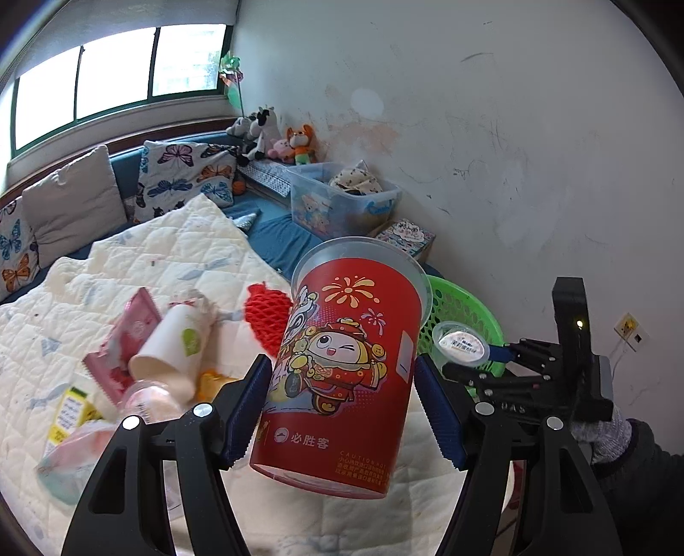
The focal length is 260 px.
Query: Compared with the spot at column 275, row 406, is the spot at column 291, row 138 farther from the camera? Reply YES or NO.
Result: YES.
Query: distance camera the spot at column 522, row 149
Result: The range from the camera to the spot at column 522, row 149 is 63.5 cm.
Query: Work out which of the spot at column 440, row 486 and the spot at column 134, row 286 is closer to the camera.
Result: Between the spot at column 440, row 486 and the spot at column 134, row 286, the one closer to the camera is the spot at column 440, row 486.
